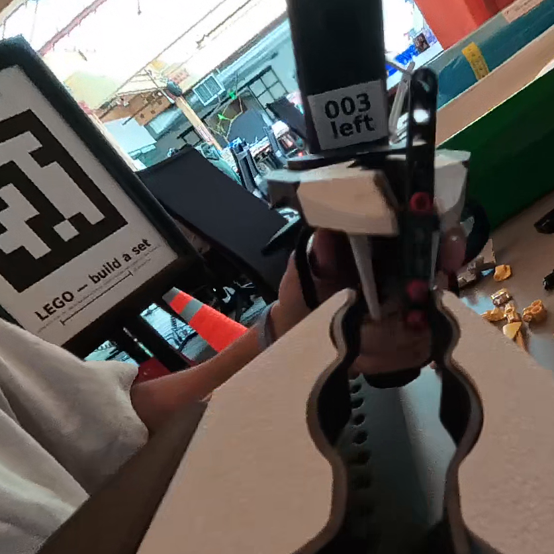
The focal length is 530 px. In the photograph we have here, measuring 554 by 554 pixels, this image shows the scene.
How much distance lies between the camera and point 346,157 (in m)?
0.256

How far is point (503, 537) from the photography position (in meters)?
0.061

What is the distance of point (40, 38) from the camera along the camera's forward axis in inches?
235.28

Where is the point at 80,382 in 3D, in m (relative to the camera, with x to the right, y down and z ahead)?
(-0.142, 0.087, 0.451)

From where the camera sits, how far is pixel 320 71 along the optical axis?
278mm

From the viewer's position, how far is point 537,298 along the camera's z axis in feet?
1.183

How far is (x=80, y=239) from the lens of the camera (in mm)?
697

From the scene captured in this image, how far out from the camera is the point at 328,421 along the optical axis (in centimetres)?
9.7

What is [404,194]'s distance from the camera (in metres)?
0.146

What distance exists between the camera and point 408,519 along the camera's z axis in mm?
240
